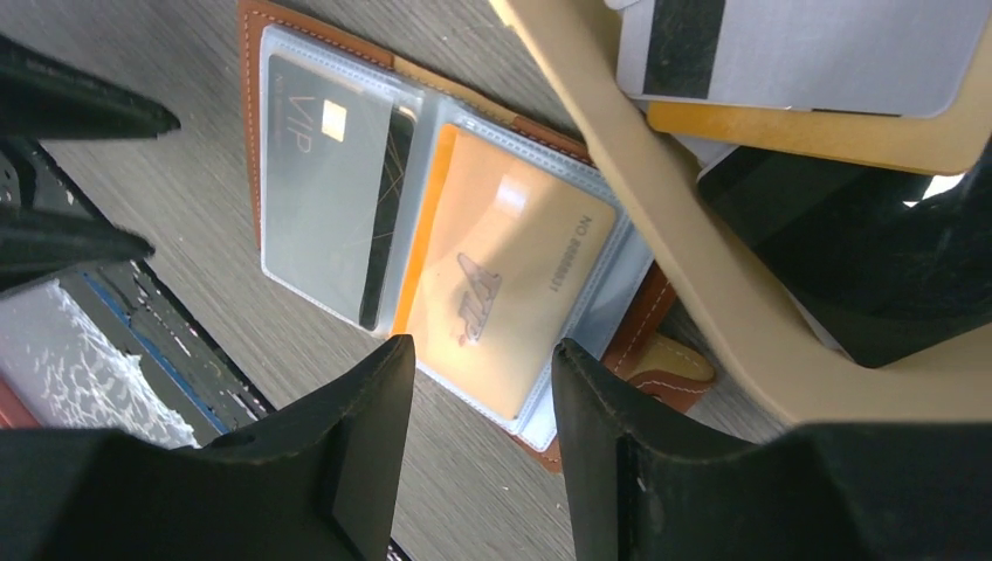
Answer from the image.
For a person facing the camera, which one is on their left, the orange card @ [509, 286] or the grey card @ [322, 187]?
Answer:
The orange card.
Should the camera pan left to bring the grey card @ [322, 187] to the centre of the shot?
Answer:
Yes.
